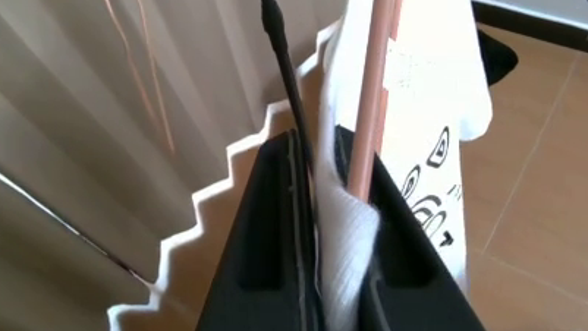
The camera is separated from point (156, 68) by 1045 mm.
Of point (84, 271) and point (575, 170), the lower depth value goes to point (84, 271).
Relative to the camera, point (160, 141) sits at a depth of 1170 mm.
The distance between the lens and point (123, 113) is 1040 mm.
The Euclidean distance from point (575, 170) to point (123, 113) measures 1236 mm.
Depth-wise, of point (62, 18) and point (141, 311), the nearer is point (62, 18).
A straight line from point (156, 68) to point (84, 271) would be 545 mm long.
